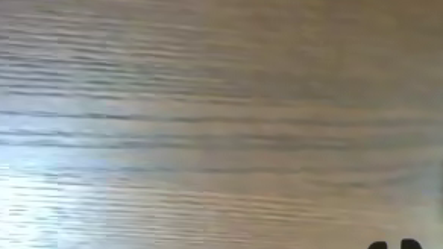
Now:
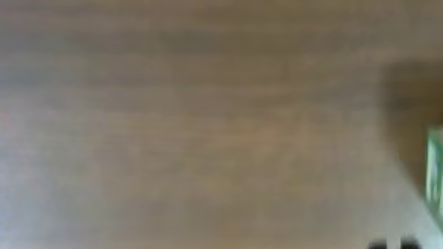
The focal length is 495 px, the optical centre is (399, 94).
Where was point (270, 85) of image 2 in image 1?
[350, 171]
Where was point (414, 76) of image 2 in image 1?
out of view
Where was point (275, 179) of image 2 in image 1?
[350, 241]
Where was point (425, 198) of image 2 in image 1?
out of view
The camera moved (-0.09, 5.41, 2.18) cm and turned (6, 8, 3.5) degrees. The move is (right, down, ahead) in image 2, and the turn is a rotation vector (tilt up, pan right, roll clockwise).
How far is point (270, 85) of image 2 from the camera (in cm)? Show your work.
In image 1: (350, 171)
Lens distortion: small
Corrected for the turn = (350, 171) rotated by (-6, -8, -3.5) degrees = (283, 233)
Disparity in y = 233 - 85 = 148 px
Pixels from centre = 233 - 94 = 139 px
Depth = (focal length · move down - pixels from centre · move ahead) / disparity = (495 · 5.41 - 139 · 2.18) / 148 = (2677.95 - 303.02) / 148 = 2374.93 / 148 = 16.0 cm
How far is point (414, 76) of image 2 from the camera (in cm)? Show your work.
In image 1: out of view, so can't triangulate
Estimated depth ≈ 17.2 cm
